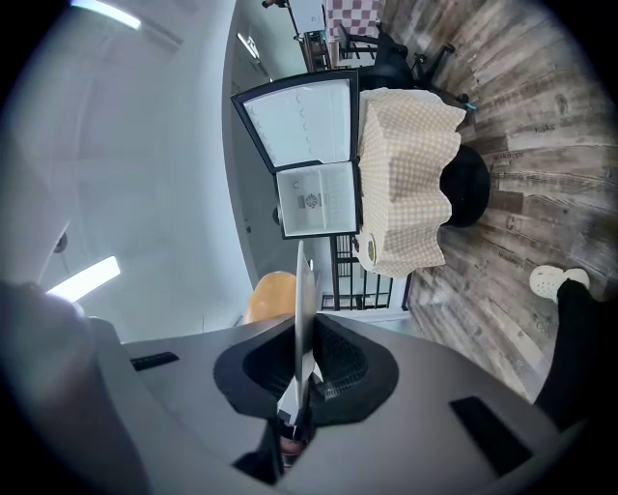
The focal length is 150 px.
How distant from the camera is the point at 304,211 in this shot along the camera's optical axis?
1042mm

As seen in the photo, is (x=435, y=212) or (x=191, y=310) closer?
(x=435, y=212)

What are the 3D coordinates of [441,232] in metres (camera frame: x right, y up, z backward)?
(1.155, 0.100, -1.022)

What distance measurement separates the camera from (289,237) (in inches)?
35.51

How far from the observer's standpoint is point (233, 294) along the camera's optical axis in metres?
2.18

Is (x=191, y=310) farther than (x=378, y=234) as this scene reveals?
Yes

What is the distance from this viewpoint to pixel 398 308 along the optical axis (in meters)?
1.99

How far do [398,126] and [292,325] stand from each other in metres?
0.56

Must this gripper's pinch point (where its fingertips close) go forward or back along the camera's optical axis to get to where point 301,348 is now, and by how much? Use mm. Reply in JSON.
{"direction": "back", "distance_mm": 20}

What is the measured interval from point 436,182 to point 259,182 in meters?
4.23

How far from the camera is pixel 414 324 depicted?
161.5 cm

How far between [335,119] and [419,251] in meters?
0.62

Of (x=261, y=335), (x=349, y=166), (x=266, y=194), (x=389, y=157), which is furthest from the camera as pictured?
(x=266, y=194)

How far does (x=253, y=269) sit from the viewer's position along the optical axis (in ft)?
6.94

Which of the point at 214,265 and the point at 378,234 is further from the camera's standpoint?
the point at 214,265

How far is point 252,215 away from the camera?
11.875ft

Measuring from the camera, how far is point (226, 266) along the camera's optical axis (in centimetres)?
201.1

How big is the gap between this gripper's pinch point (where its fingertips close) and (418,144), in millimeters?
522

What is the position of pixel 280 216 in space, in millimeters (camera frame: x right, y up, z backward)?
(-177, 168, -859)

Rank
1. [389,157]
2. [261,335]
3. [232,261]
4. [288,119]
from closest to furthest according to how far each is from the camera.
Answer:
[261,335]
[389,157]
[288,119]
[232,261]

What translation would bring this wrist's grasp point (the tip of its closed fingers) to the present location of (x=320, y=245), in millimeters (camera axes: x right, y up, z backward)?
(331, 17, -4523)

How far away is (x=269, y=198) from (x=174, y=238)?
9.459 feet

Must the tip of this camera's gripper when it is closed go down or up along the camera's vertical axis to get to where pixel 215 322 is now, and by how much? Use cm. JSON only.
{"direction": "down", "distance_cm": 133.9}

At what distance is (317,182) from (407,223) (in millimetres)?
705

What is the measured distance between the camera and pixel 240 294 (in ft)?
7.05

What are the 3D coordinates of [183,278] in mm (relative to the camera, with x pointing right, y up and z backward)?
(-2299, -639, -2142)

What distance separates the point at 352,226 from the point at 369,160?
38.7 cm
